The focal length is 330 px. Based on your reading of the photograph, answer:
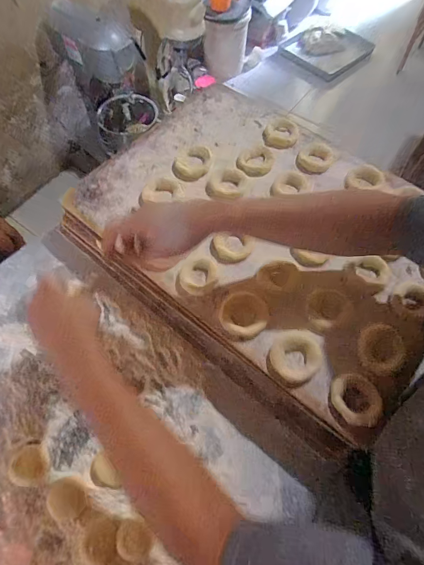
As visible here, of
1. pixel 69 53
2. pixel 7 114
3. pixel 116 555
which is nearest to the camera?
pixel 116 555

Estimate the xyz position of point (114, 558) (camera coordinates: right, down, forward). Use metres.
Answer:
(-0.120, 0.341, 0.407)

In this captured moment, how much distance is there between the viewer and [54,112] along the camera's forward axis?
157.3cm

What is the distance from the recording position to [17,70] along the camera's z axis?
1373 mm

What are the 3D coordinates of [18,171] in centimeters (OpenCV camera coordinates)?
(-99.4, -57.0, 169.2)

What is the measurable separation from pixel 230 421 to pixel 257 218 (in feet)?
0.979

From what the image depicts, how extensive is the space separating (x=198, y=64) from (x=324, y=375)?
2.154 meters

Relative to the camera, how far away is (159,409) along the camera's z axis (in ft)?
1.629

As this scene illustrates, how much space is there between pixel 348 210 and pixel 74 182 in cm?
180.2

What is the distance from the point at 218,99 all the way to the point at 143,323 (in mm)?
480

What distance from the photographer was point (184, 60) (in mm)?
1839

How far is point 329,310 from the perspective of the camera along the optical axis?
46.7 centimetres

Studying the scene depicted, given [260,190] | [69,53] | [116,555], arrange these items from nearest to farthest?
[116,555] < [260,190] < [69,53]

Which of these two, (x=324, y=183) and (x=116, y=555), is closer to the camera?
(x=116, y=555)

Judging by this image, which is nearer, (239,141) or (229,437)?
(229,437)

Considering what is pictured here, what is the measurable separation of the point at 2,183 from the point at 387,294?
6.148ft

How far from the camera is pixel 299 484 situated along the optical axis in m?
0.446

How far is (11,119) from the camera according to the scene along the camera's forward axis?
1514 mm

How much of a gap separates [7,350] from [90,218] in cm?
25.1

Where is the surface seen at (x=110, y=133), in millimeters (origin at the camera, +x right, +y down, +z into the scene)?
(-510, -750, 1657)

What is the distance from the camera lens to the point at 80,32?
122.2 cm

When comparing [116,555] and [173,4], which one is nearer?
[116,555]

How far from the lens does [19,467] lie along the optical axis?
18.10 inches
